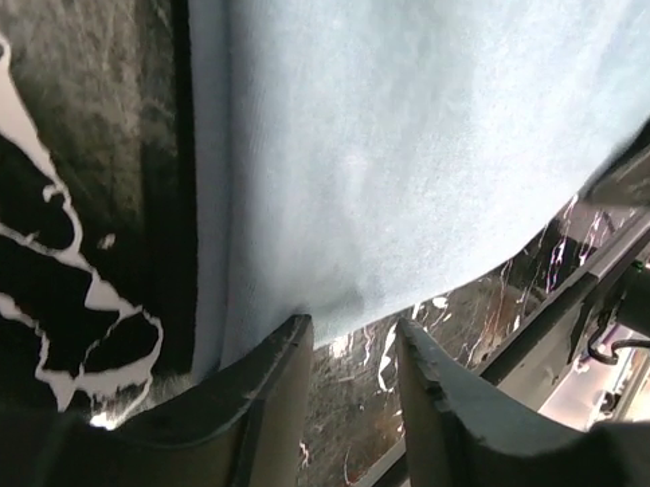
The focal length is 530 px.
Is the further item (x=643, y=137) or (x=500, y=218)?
(x=643, y=137)

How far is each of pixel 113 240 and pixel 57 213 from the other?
0.040 feet

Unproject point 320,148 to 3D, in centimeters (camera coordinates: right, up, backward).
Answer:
(-0.1, 2.2, -12.0)

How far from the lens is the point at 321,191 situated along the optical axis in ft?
0.417

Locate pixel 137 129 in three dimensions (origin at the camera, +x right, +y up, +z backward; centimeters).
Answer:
(-3.4, 2.1, -9.8)

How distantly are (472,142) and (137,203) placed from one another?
10.7cm

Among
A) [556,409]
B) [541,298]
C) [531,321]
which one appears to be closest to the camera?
[541,298]

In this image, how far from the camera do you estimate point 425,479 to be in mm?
100

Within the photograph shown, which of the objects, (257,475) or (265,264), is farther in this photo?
(265,264)

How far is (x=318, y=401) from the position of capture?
0.597 ft

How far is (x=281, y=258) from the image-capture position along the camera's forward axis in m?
0.125

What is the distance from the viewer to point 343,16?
10.9 centimetres

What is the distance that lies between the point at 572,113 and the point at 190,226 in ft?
0.566

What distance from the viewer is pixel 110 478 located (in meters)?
0.045

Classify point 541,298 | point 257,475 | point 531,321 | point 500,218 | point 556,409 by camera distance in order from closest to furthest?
point 257,475 < point 500,218 < point 541,298 < point 531,321 < point 556,409

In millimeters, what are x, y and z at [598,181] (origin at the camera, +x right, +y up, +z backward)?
(156, 35, -290)

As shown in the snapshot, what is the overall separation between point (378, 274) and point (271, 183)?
0.194 ft

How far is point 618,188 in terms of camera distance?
0.917 feet

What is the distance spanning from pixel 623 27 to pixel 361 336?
16.6 centimetres

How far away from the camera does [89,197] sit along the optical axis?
0.317ft

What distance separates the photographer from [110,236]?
102mm

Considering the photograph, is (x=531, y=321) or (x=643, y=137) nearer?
(x=643, y=137)

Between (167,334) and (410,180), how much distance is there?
0.257 feet
